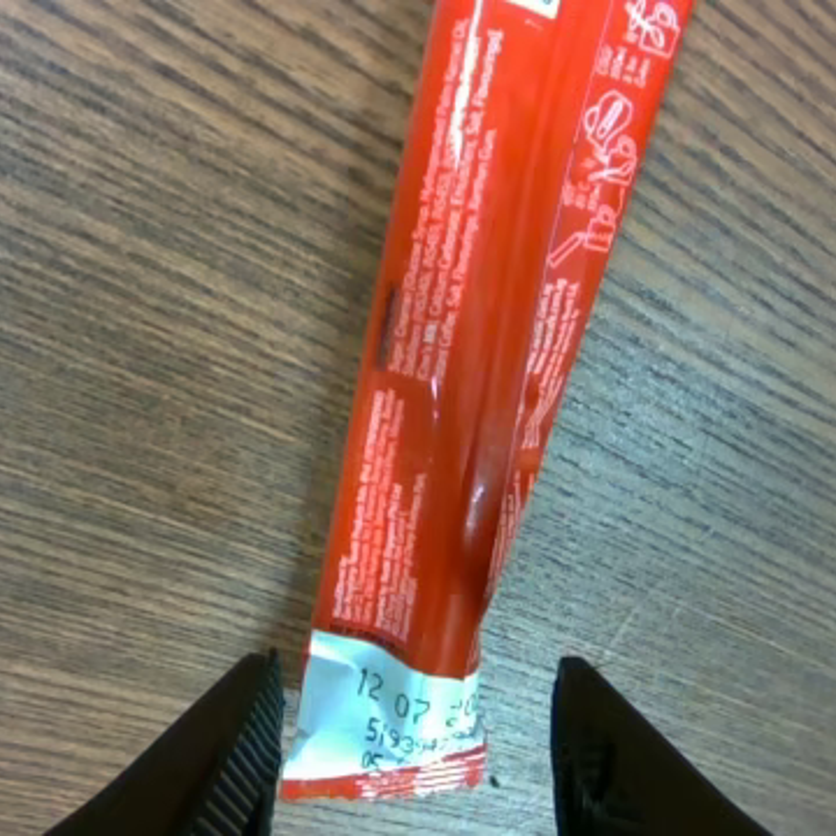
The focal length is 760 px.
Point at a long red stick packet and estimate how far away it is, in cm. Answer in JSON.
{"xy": [544, 68], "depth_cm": 8.4}
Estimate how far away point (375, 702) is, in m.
0.106
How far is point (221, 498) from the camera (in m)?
0.107
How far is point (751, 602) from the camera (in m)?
0.140
